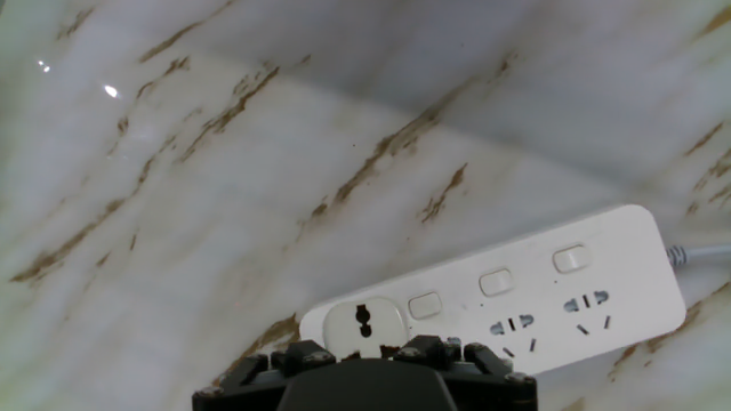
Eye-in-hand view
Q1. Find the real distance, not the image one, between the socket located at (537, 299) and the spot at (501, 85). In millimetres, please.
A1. 132 millimetres

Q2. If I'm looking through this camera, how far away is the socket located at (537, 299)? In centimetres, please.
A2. 29.0 centimetres

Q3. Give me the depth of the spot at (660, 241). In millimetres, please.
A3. 283 millimetres

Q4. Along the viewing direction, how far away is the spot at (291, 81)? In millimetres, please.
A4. 333 millimetres

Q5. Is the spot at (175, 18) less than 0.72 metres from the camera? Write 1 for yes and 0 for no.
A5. 1

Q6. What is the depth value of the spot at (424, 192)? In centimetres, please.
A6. 32.5 centimetres

